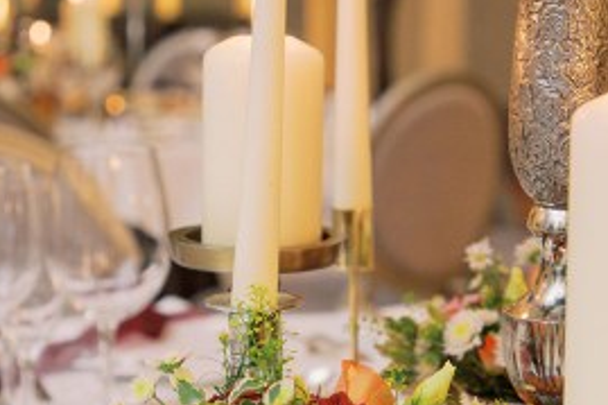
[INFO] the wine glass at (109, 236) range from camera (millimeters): 2115
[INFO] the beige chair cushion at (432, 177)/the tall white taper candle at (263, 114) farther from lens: beige chair cushion
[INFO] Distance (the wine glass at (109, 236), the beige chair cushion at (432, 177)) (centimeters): 221.3
